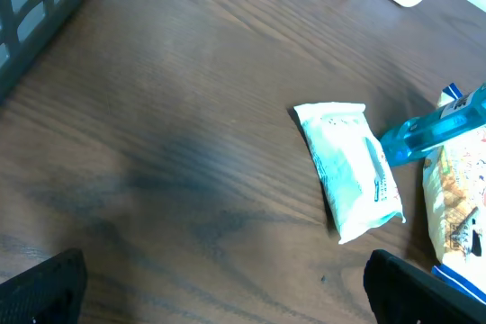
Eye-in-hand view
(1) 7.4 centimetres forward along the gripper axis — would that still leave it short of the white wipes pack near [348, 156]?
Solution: yes
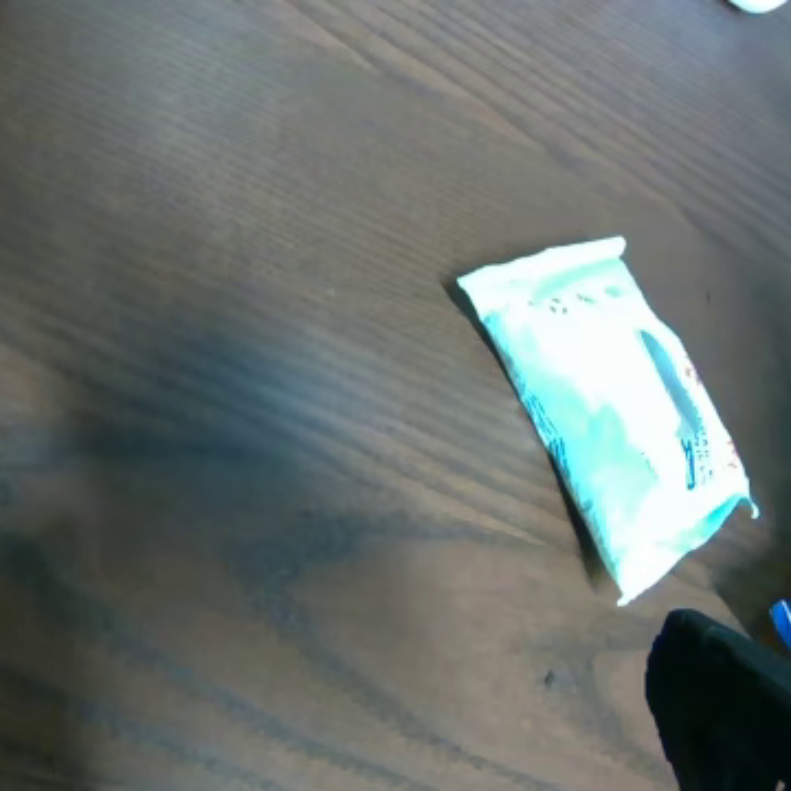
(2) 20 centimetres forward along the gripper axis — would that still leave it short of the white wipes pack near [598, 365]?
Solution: no
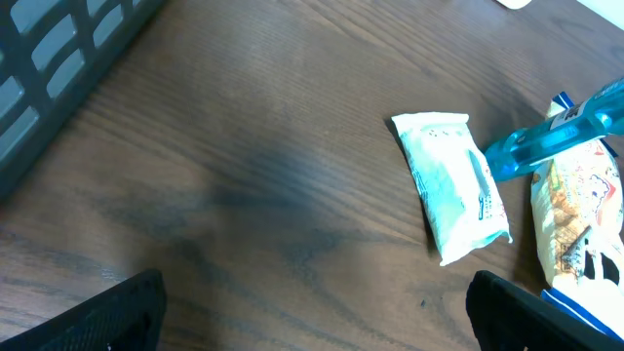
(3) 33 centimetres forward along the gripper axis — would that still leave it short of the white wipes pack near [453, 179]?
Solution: no
